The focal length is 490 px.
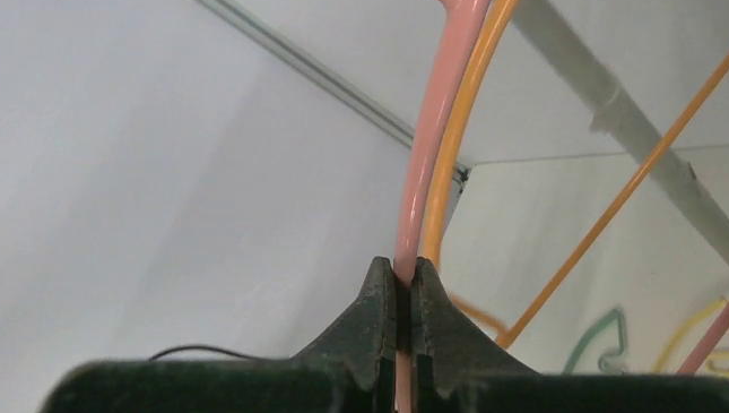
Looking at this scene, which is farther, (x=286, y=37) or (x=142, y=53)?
(x=286, y=37)

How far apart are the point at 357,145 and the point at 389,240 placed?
0.202 metres

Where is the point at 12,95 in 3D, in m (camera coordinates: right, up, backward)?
(-0.484, 0.154, -0.720)

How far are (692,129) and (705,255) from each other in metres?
0.159

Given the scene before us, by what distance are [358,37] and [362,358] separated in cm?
74.0

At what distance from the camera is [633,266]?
1.931ft

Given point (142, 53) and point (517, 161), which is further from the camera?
point (517, 161)

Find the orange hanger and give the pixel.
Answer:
(469,108)

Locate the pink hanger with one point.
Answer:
(441, 120)

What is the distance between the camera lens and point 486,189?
923 millimetres

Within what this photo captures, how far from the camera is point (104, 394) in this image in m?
0.034

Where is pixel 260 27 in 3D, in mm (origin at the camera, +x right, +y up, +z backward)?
(-176, 306, -855)

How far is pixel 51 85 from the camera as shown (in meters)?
0.739

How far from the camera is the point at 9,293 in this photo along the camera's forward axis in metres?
0.724

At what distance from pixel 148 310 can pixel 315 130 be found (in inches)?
16.26

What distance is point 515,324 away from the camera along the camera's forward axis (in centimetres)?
67.4

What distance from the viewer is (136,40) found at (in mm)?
784

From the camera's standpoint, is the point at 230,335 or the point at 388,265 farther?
the point at 230,335

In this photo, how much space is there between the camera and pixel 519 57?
2.000ft
